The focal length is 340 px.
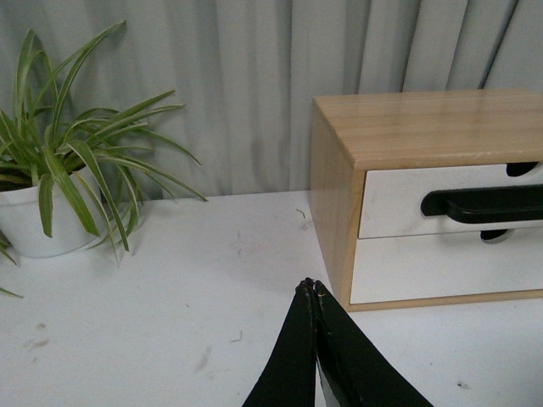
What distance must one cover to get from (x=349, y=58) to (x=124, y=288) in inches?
19.65

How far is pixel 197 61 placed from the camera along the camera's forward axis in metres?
0.55

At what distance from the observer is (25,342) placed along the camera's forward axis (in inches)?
15.58

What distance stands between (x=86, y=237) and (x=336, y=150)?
423 mm

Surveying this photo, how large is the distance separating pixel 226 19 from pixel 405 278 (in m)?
0.45

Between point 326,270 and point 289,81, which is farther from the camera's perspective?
point 289,81

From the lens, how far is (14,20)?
504mm

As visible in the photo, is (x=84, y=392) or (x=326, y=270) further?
(x=326, y=270)

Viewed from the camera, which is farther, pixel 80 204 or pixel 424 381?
pixel 80 204

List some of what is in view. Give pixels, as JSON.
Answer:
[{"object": "cabinet", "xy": [334, 195]}]

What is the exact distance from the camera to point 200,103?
58.8 centimetres

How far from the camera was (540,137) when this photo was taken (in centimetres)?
34.6

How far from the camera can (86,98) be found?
1.843ft

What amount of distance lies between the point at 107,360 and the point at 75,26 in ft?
1.57

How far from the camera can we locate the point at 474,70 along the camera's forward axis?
57.0cm

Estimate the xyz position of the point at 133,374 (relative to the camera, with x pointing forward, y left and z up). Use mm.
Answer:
(359, 147, -177)

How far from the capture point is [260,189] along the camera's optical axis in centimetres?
68.8

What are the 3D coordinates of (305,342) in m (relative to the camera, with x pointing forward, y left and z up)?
(0.073, -0.007, -0.029)
